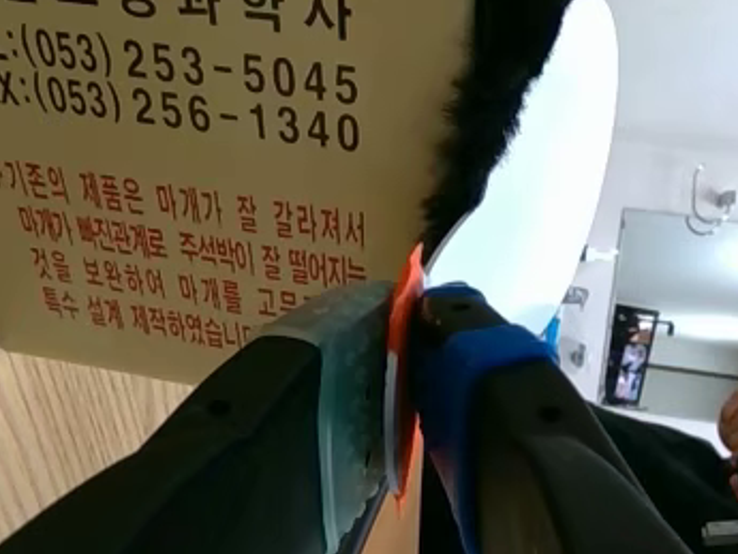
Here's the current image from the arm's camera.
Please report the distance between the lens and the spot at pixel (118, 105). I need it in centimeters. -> Roughly 14.4 centimeters.
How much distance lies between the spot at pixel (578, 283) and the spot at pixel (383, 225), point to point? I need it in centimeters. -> Roughly 246.7 centimeters.
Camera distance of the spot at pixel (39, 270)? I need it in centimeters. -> Roughly 17.2 centimeters.
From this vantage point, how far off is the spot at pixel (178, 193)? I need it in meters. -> Roughly 0.149 meters.
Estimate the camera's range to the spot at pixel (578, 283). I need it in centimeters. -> Roughly 251.9 centimeters.
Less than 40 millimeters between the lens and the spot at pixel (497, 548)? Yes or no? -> No.
